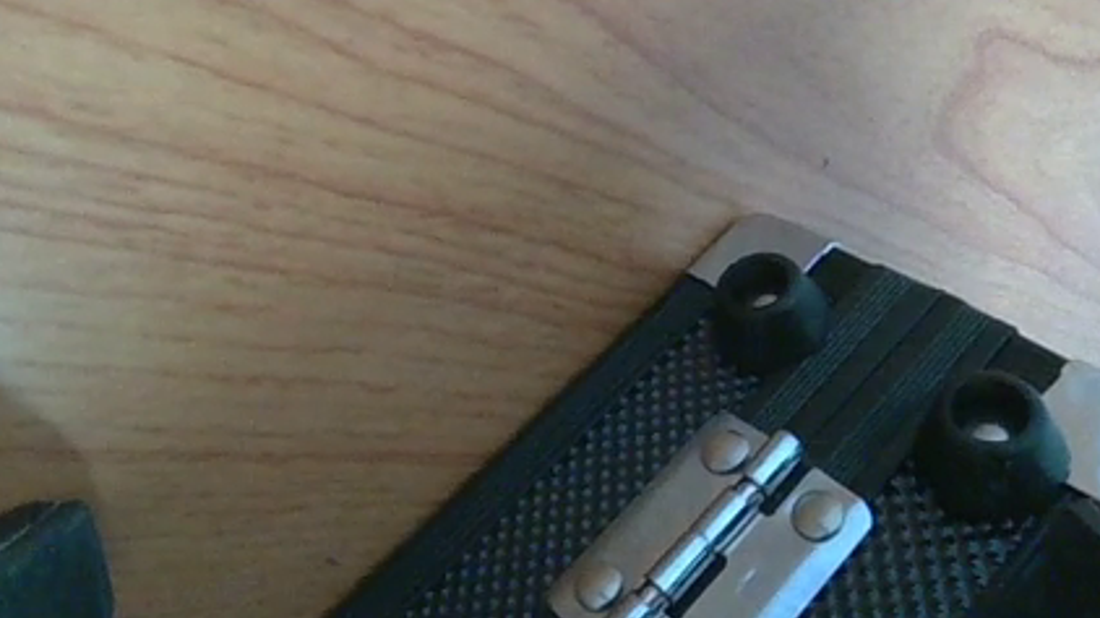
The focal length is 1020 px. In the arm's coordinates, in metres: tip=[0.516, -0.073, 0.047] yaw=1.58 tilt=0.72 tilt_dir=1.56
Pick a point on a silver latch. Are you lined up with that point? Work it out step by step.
Silver latch: at (684, 595)
Where the gripper would land, going straight down: (379, 398)
Gap right in the image: about 0.013 m
Gap up in the image: about -0.010 m
Image right, in the arm's axes = (cos(yaw), sin(yaw)) = (cos(1.58), sin(1.58)) = (-0.009, 1.000)
Image up, in the arm's axes = (-sin(yaw), cos(yaw)) = (-1.000, -0.009)
Move = gap right * image right + gap up * image up = 0.013 * (-0.009, 1.000) + (-0.010) * (-1.000, -0.009) = (0.010, 0.013) m
New position = tip + move = (0.516, -0.073) + (0.010, 0.013) = (0.526, -0.060) m
Distance to move = sqrt(0.010^2 + 0.013^2) = 0.016 m
Lined up (within 0.02 m)? 0.016 < 0.02, so yes
